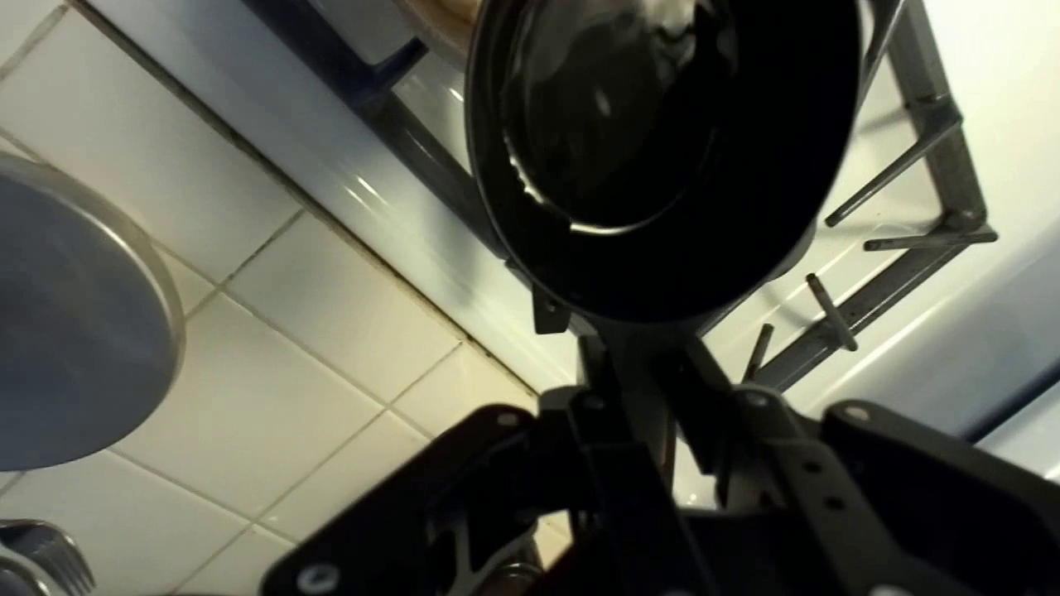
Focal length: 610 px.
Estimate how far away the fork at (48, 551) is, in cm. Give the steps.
Physical size ≈ 2.3 cm
Edges: (38, 565), (63, 532)
Size in the image = √((63 - 38)² + (565 - 532)²) = 41 px
Distance = focal length × physical size / size in the image = 610 × 2.3 / 41 = 34.2 cm
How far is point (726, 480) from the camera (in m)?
0.130
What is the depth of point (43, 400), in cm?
27.2
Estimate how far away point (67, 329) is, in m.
0.261
